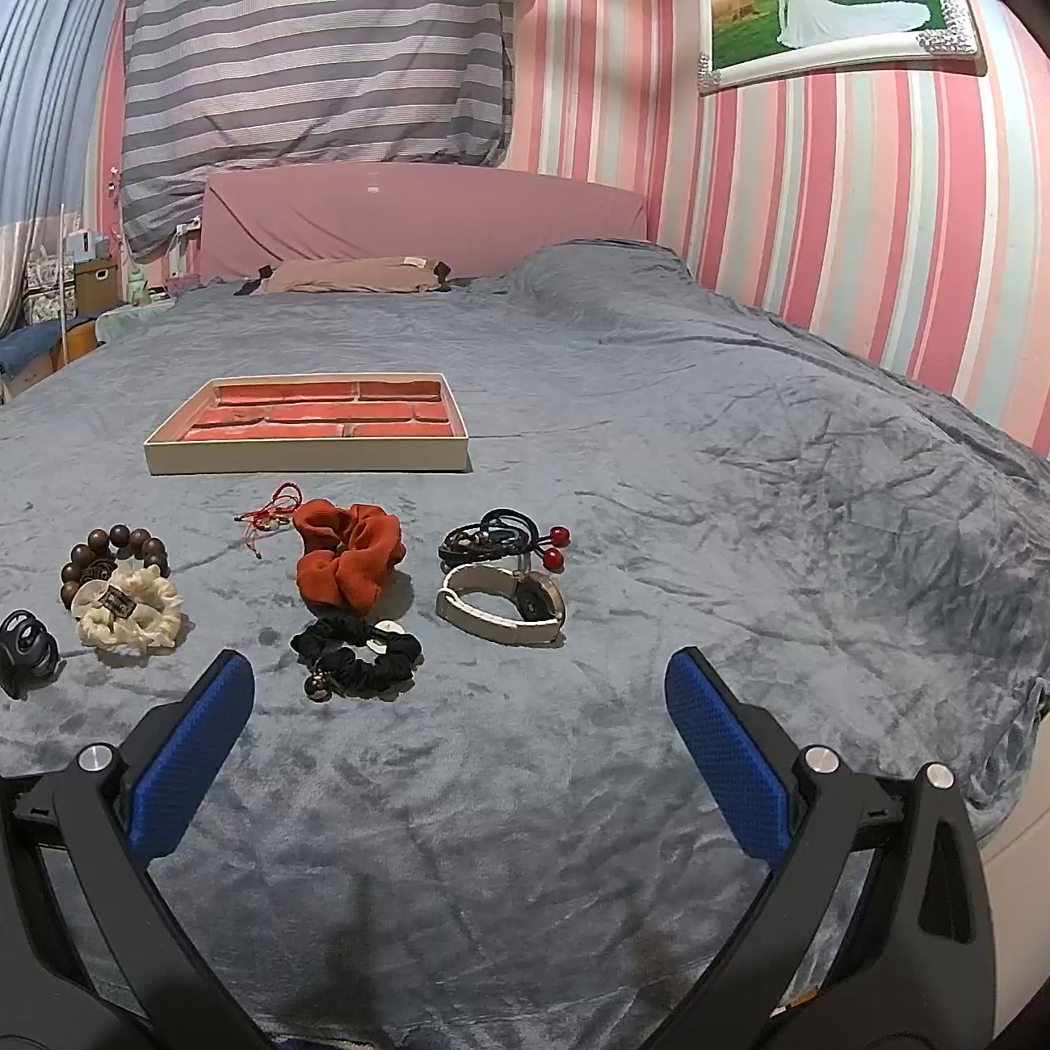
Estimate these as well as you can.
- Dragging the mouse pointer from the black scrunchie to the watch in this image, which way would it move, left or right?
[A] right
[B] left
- [A]
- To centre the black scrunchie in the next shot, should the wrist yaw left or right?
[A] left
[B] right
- [A]
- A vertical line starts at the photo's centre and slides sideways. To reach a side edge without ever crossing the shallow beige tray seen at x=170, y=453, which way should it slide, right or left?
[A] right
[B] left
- [A]
